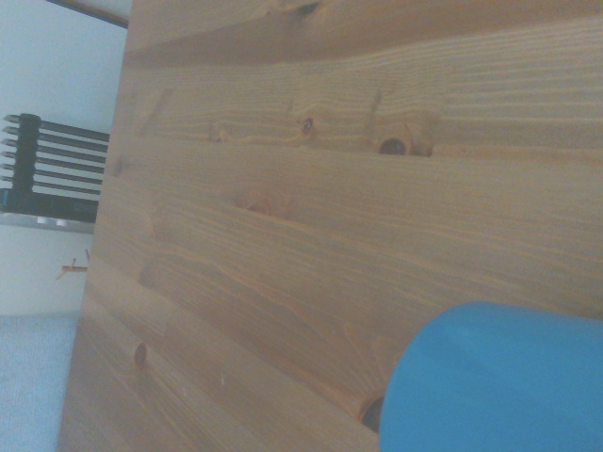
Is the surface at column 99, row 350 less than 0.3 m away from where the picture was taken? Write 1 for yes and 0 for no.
0
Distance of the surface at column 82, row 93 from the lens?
1.845 m
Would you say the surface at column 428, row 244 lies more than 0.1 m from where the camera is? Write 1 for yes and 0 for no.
1
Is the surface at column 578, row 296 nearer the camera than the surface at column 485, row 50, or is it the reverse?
The surface at column 578, row 296
